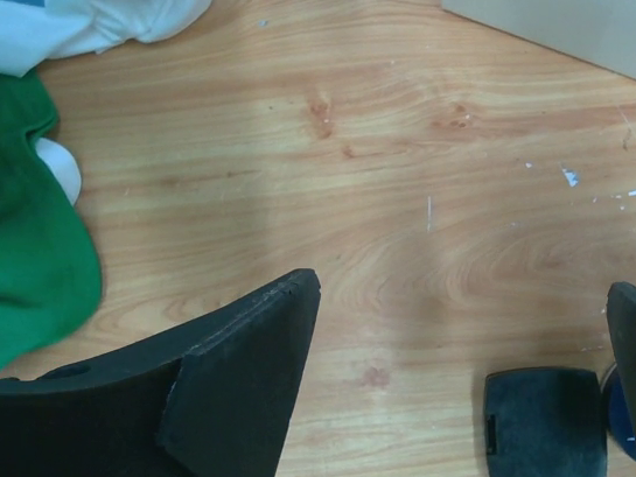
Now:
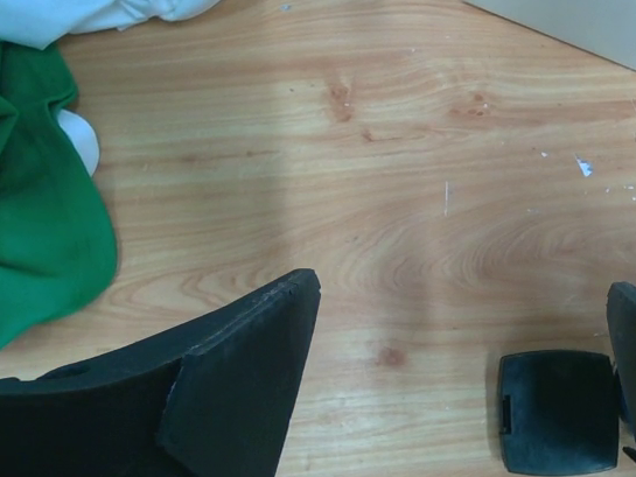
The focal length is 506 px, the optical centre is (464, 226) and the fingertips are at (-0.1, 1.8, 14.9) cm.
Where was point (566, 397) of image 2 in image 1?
[552, 416]
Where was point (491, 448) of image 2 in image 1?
[479, 467]
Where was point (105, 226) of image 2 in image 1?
[89, 252]
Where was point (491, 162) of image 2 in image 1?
[474, 175]
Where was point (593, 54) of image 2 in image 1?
[577, 58]
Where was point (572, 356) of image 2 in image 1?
[558, 373]
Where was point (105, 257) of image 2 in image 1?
[90, 283]
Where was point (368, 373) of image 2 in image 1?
[353, 394]
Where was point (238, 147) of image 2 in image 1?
[219, 168]
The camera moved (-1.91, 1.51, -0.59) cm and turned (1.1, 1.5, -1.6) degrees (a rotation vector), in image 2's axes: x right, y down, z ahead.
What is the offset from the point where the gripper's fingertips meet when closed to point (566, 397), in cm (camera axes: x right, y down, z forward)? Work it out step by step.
Same point in image 1: (552, 416)
Lens distortion: small
With the camera's turn undone = (552, 416) rotated by (-1.1, -1.5, 1.6) degrees = (534, 429)
Shift in x = 534 - 566 = -32 px
Pixels from centre = 534 - 464 = 70 px
Depth = (focal length · move right - pixels from centre · move ahead) / shift = (506 · (-1.91) - 70 · (-0.59)) / (-32) = (-966.46 - (-41.3)) / (-32) = -925.16 / (-32) = 28.9 cm
Right of the camera = (x - centre x) · depth / focal length = (566 - 464) · 28.9 / 506 = 5.8 cm
Down from the camera = (y - centre y) · depth / focal length = (397 - 226) · 28.9 / 506 = 9.8 cm
From the fingertips = (right, down, depth) - fingertips = (5.8, 9.8, 28.9) - (-0.1, 1.8, 14.9) = (5.9, 8.0, 14.0) cm
Is that point where the fingertips would close? no
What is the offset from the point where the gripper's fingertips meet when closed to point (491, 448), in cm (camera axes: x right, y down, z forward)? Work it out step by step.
Same point in image 1: (479, 467)
Lens distortion: small
With the camera's turn undone = (479, 467) rotated by (-1.1, -1.5, 1.6) degrees = (459, 479)
Shift in x = 459 - 491 = -32 px
Pixels from centre = 459 - 464 = -5 px
Depth = (focal length · move right - pixels from centre · move ahead) / shift = (506 · (-1.91) - (-5) · (-0.59)) / (-32) = (-966.46 - 2.95) / (-32) = -969.41 / (-32) = 30.3 cm
Right of the camera = (x - centre x) · depth / focal length = (491 - 464) · 30.3 / 506 = 1.6 cm
Down from the camera = (y - centre y) · depth / focal length = (448 - 226) · 30.3 / 506 = 13.3 cm
From the fingertips = (right, down, depth) - fingertips = (1.6, 13.3, 30.3) - (-0.1, 1.8, 14.9) = (1.7, 11.5, 15.4) cm
Is that point where the fingertips would close? no
